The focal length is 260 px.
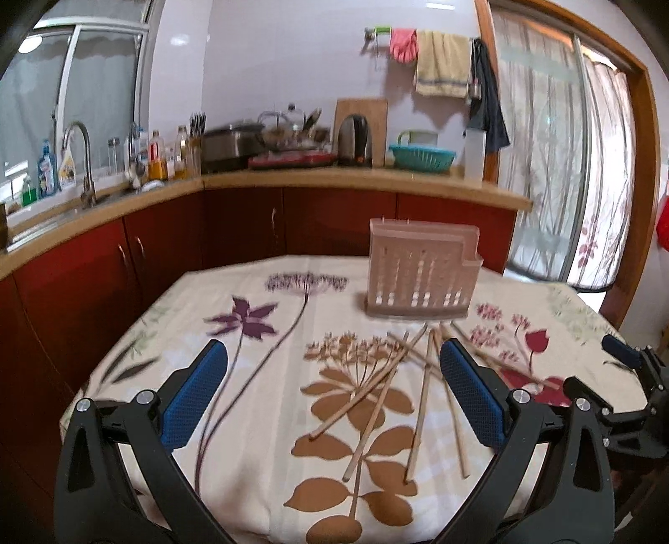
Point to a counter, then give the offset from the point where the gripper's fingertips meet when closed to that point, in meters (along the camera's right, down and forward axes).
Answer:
(356, 180), offset (0.061, -0.287, 0.567)

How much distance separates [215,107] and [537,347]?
1.861 metres

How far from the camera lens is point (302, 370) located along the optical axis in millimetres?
310

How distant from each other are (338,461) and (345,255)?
66.6 centimetres

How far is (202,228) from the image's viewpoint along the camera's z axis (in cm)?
90.5

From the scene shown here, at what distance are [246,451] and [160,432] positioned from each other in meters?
0.199

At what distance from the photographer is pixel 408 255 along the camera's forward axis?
1.166 feet

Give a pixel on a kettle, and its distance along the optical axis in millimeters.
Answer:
(356, 140), 907 millimeters

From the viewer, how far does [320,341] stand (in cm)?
36.2

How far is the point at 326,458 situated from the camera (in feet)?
0.656

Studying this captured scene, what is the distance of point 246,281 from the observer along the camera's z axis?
0.521 meters

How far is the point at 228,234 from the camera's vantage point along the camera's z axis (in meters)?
0.929

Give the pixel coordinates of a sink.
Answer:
[49,221]

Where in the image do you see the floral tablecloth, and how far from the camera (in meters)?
(259, 377), 0.294 meters

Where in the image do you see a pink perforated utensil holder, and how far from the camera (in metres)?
[422, 272], 0.364 metres

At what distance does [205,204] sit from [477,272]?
94.0 centimetres

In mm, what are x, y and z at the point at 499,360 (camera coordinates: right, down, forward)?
(243, 132, 307)

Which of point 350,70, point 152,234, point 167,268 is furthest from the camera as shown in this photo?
point 350,70

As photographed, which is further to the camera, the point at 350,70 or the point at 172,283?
the point at 350,70

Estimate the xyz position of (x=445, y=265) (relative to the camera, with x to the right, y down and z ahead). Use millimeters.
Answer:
(164, -7, 358)

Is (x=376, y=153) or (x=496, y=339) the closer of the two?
(x=496, y=339)

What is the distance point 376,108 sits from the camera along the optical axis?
3.415 ft
